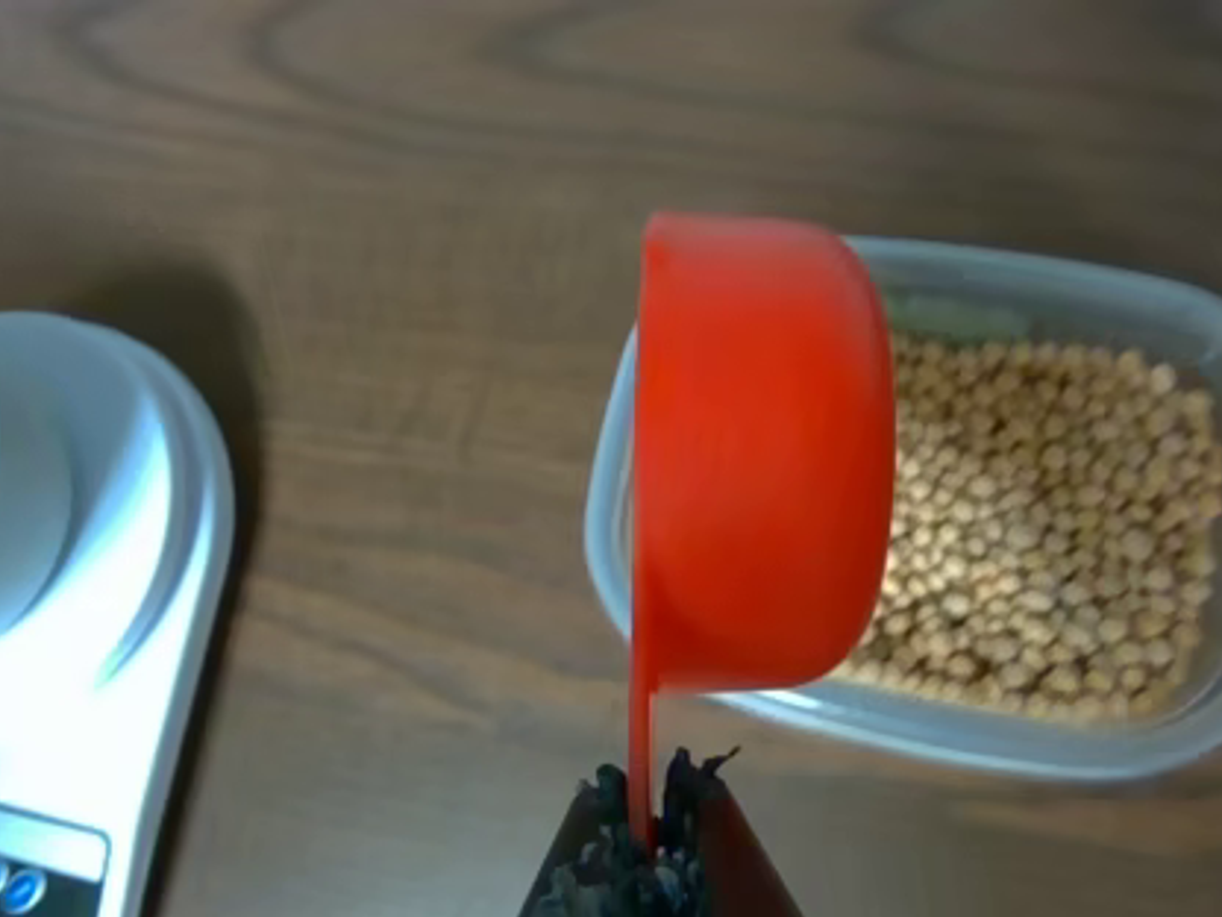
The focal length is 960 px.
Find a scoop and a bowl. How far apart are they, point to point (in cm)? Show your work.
Scoop: pixel (762, 368), depth ~ 9.6 cm
Bowl: pixel (970, 295), depth ~ 23.5 cm
Gap across the image ~ 8.3 cm
Depth gap = 23.5 - 9.6 = 13.9 cm
Distance = sqrt(gap across the image**2 + depth gap**2) = sqrt(8.3**2 + 13.9**2) = 16.2 cm
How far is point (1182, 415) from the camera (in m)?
0.231
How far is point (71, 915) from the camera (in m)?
0.290
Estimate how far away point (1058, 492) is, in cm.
23.8
